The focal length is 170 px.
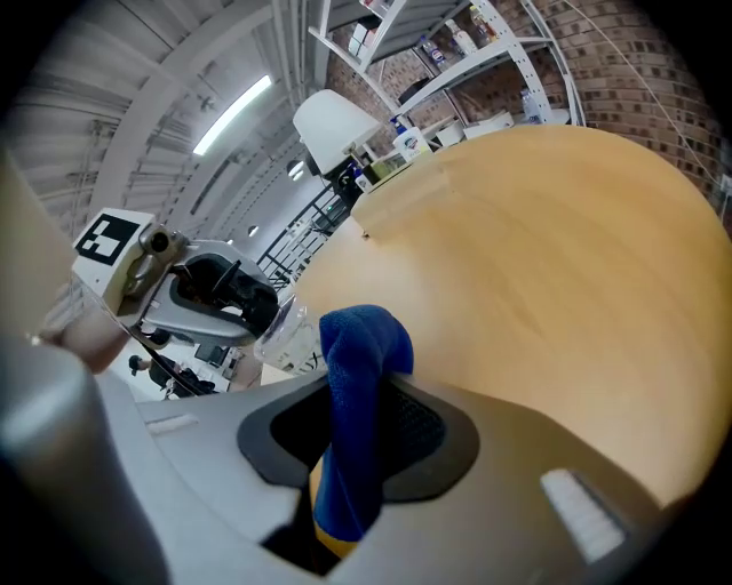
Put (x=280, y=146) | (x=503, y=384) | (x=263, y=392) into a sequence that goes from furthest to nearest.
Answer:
(x=280, y=146), (x=503, y=384), (x=263, y=392)

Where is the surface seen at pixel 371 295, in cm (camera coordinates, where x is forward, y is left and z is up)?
(27.5, -1.3, -1.2)

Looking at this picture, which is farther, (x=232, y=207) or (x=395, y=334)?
(x=232, y=207)

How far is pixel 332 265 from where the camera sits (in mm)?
493

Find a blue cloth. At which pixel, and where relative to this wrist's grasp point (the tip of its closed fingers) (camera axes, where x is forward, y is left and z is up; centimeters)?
[359,376], offset (-2.5, -0.5, 0.8)

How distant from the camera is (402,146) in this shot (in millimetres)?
431

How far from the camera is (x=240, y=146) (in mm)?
2339

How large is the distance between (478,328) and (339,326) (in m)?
0.122

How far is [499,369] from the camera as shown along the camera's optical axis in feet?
0.339

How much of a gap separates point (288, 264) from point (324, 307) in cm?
358.8

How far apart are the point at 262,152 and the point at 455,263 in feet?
16.268

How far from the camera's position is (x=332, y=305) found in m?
0.344

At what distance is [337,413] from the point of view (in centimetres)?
7.7

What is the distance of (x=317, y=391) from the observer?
0.247ft

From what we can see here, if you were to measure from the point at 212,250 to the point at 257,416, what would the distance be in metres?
0.156

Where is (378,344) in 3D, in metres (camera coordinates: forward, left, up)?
(0.094, -0.009, -0.032)

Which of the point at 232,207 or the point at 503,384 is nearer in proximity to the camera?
the point at 503,384

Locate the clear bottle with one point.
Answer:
(284,333)

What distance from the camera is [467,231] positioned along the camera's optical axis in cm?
21.2
